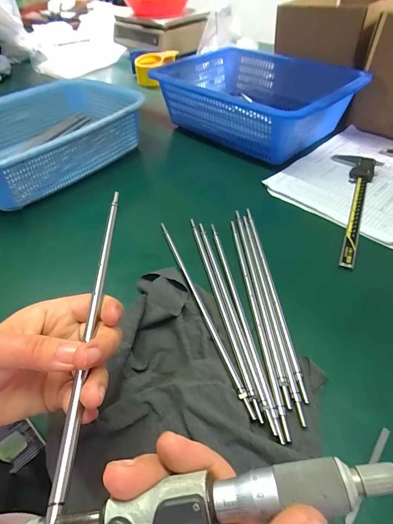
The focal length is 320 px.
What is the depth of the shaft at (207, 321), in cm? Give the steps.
Opposite edges: (161, 225), (255, 421)
True size ≈ 24.4 cm
Size in pixels = √((255 - 161)² + (421 - 225)²) = 217 px
Distance = focal length · true size / size in pixels = 320 · 24.4 / 217 = 36.0 cm
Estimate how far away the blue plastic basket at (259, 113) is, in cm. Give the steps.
Opposite edges: (149, 71), (346, 111)
True size ≈ 40.2 cm
Size in pixels = √((346 - 149)² + (111 - 71)²) = 201 px
Distance = focal length · true size / size in pixels = 320 · 40.2 / 201 = 64.0 cm
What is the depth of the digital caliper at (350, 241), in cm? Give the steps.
Opposite edges: (369, 157), (339, 267)
True size ≈ 16.9 cm
Size in pixels = √((369 - 339)² + (267 - 157)²) = 114 px
Distance = focal length · true size / size in pixels = 320 · 16.9 / 114 = 47.4 cm
